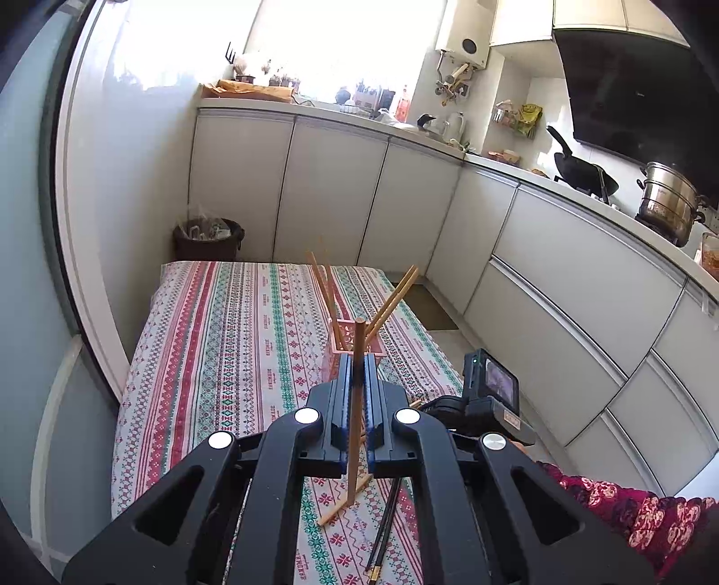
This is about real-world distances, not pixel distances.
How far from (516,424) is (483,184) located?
112.0cm

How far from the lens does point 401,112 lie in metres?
1.482

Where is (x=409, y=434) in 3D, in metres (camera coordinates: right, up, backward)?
(0.014, -0.041, -0.073)

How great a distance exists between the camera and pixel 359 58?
4.218ft

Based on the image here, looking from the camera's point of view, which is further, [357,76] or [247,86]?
[357,76]

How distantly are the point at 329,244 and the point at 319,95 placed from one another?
97.8cm

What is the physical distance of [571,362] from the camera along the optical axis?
0.667 metres

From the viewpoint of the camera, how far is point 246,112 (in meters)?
0.826

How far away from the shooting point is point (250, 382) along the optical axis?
39.4 centimetres

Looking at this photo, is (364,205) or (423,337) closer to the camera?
(423,337)

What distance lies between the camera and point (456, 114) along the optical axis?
1.434 m

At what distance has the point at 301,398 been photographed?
40.2cm

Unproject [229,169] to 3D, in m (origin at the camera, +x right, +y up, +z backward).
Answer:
(-0.514, 0.496, -0.935)

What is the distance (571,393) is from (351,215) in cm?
112.0

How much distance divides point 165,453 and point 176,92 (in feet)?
2.922

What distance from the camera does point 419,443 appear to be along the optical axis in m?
0.067

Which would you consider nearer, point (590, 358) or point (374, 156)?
point (590, 358)
